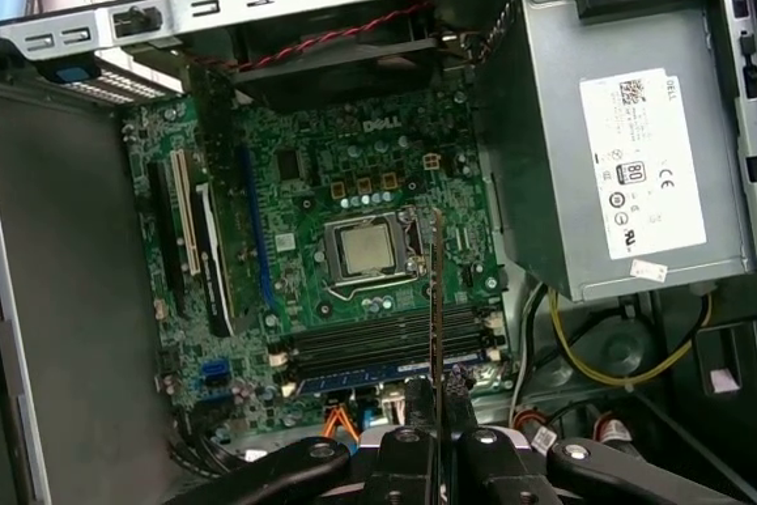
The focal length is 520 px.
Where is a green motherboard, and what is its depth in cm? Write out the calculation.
Location: (288, 223)
Edges: (148, 262), (489, 213)
Apparent size = √((489 − 148)² + (262 − 213)²) = 345 px
Actual size ≈ 24.1 cm
Distance from the camera = focal length × actual size / apparent size = 520 × 24.1 / 345 = 36.3 cm
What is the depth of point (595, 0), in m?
0.212
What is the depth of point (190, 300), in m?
0.362
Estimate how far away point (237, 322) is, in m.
0.307
